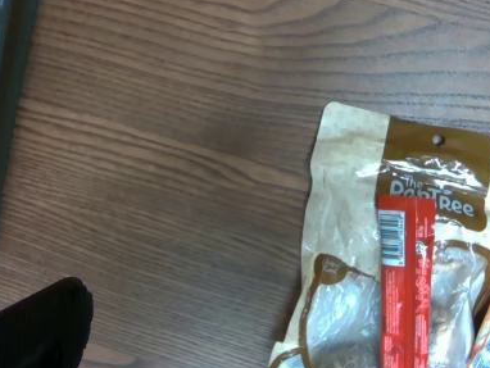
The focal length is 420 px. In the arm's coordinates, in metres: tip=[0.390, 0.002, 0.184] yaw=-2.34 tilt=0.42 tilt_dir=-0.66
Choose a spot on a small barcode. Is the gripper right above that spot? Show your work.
Small barcode: at (389, 217)
Where the gripper would land: (314, 195)
Gap right in the picture ≈ 0.045 m
Gap up in the picture ≈ -0.009 m
Picture right, in the arm's axes = (cos(yaw), sin(yaw)) = (cos(-2.34), sin(-2.34)) = (-0.696, -0.718)
Picture up, in the arm's axes = (-sin(yaw), cos(yaw)) = (0.718, -0.696)
Move = gap right × picture right + gap up × picture up = 0.045 × (-0.696, -0.718) + (-0.009) × (0.718, -0.696) = (-0.038, -0.026) m
Target = tip + move = (0.390, 0.002) + (-0.038, -0.026) = (0.352, -0.024) m
Length of the move = √((-0.038)² + (-0.026)²) = 0.046 m
Lined up (within 0.02 m)? 0.046 ≥ 0.02, so no
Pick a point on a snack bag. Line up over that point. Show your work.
Snack bag: at (381, 154)
Where the gripper would land: (314, 195)
Gap right in the picture ≈ 0.042 m
Gap up in the picture ≈ 0.028 m
Picture right, in the arm's axes = (cos(yaw), sin(yaw)) = (cos(-2.34), sin(-2.34)) = (-0.696, -0.718)
Picture up, in the arm's axes = (-sin(yaw), cos(yaw)) = (0.718, -0.696)
Move = gap right × picture right + gap up × picture up = 0.042 × (-0.696, -0.718) + 0.028 × (0.718, -0.696) = (-0.009, -0.050) m
Target = tip + move = (0.390, 0.002) + (-0.009, -0.050) = (0.381, -0.048) m
Length of the move = √((-0.009)² + (-0.050)²) = 0.051 m
Lined up before the move (within 0.02 m)? 0.051 ≥ 0.02, so no
